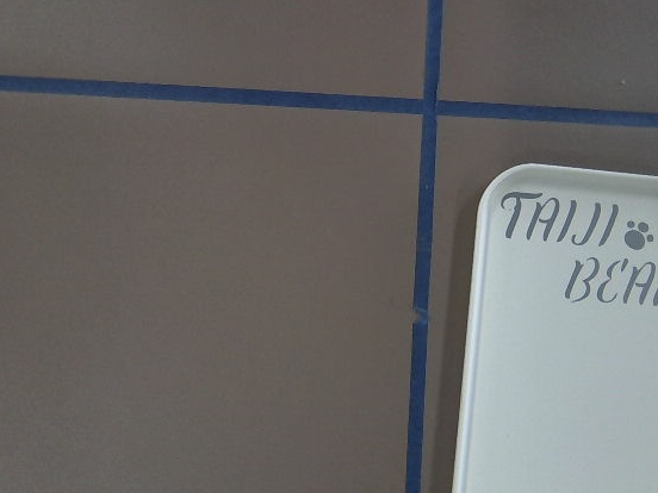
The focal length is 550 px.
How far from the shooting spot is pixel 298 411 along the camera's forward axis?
14.19 inches

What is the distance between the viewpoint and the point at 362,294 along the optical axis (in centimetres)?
36.0

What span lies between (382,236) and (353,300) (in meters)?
0.046

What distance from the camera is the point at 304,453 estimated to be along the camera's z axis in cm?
36.1

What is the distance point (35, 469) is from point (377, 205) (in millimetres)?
276

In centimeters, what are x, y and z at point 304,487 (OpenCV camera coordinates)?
(-1.6, 15.6, 36.1)

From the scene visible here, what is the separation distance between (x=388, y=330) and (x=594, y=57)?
0.739 ft

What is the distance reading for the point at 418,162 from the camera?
358mm

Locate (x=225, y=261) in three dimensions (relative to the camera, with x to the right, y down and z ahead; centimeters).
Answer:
(-6.6, 1.0, 35.8)

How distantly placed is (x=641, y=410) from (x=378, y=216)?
8.50 inches

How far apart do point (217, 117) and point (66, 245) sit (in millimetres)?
126

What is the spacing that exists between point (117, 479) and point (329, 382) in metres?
0.148

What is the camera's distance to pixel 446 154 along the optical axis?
359 mm

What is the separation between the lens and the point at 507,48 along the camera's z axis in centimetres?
35.8

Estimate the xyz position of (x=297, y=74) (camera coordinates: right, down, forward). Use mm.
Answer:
(-20, -111, 356)

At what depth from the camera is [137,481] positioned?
0.359 metres

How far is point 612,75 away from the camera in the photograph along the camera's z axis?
360 mm

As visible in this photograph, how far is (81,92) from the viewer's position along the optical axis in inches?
13.91
